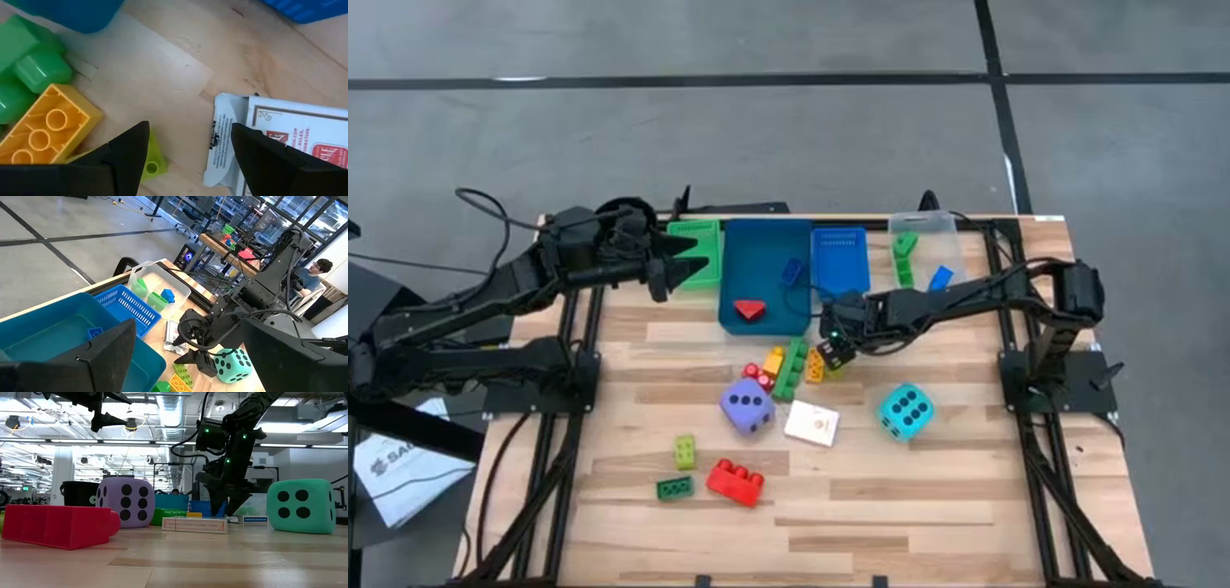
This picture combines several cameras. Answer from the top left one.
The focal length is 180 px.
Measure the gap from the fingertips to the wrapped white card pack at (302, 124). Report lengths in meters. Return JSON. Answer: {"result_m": 0.068}
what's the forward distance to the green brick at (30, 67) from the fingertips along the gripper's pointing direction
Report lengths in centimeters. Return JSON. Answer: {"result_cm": 0.5}
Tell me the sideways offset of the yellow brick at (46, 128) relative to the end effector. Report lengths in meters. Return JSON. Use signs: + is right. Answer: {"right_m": -0.089}
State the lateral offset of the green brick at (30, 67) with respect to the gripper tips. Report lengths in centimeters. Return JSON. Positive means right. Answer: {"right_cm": -9.4}
